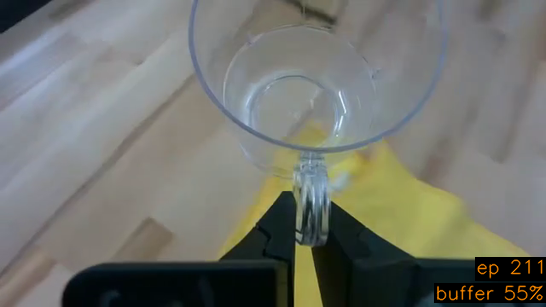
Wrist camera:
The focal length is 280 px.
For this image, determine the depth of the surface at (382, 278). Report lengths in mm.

44 millimeters

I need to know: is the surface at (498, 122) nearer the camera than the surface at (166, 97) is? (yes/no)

no

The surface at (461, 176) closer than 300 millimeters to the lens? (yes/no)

yes

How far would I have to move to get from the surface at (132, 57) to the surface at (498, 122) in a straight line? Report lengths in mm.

351 millimeters

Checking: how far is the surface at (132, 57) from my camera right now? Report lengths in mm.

236 millimeters

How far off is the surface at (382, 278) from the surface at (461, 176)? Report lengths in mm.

249 millimeters

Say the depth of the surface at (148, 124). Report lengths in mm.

217 millimeters

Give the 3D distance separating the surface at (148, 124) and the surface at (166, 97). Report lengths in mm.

28 millimeters

